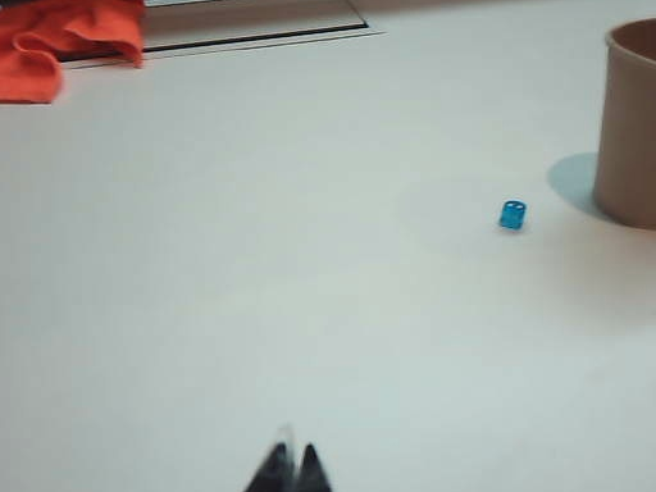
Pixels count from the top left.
Is the point at x=358, y=76 more distant from the camera than 100 cm?
=> No.
Does the point at x=306, y=209 lie beyond 82 cm of the camera?
=> No.
which is nearer, the point at x=481, y=376 or the point at x=301, y=147
=> The point at x=481, y=376.
Camera distance of the point at x=13, y=117? Roughly is fine.
=> 46 cm.
Does the point at x=53, y=349 lie farther from the camera than the point at x=218, y=434?
=> Yes.
